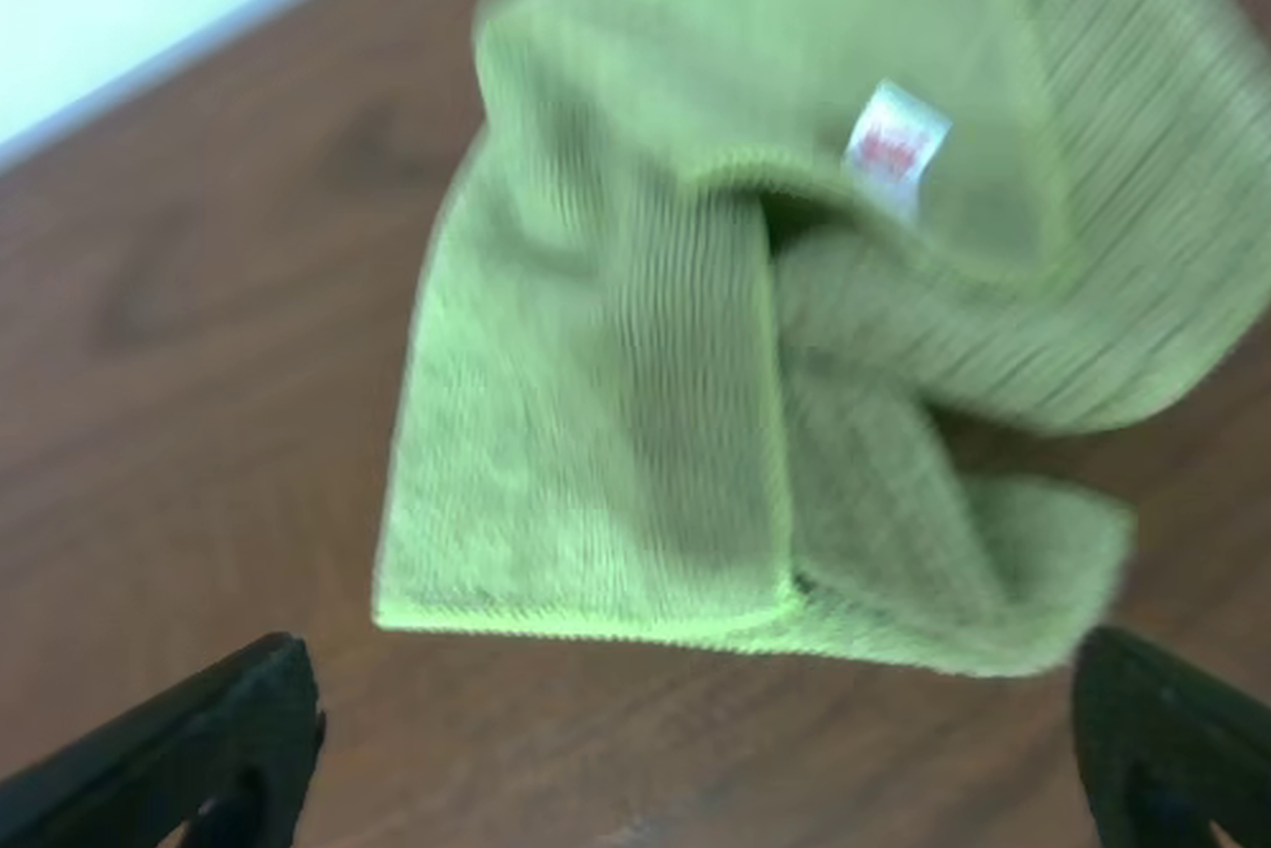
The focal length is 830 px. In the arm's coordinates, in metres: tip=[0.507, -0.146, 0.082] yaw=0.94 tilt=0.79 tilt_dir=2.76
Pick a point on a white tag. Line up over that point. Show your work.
White tag: at (897, 141)
Spot straight below the gripper: (785, 686)
Error right in the picture: about 0.033 m
Error up in the picture: about 0.126 m
Picture right, in the arm's axes = (cos(yaw), sin(yaw)) = (cos(0.94), sin(0.94)) = (0.590, 0.808)
Picture up, in the arm's axes = (-sin(yaw), cos(yaw)) = (-0.808, 0.590)
Move = error right * picture right + error up * picture up = 0.033 * (0.590, 0.808) + 0.126 * (-0.808, 0.590) = (-0.082, 0.101) m
Goal = tip + move = (0.507, -0.146) + (-0.082, 0.101) = (0.425, -0.045) m
Length of the move = sqrt((-0.082)^2 + 0.101^2) = 0.130 m
Already lined up (within 0.02 m)? 0.130 >= 0.02, so no
